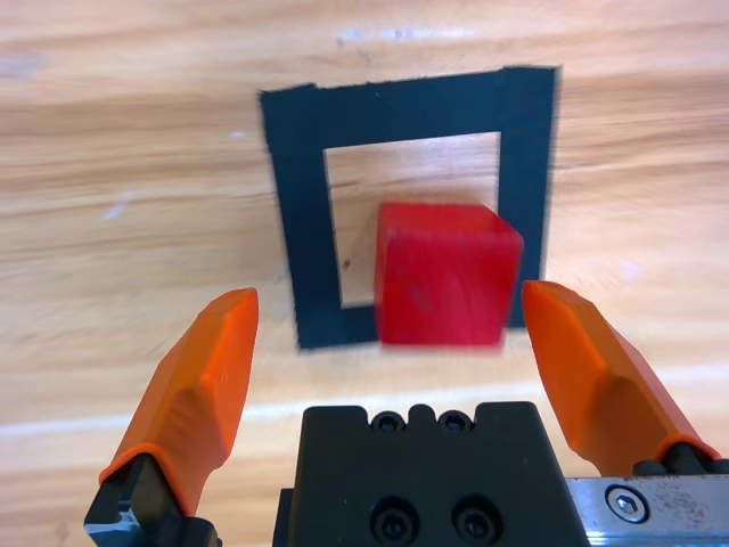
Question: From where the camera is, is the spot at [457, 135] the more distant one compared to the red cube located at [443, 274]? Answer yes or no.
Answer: yes

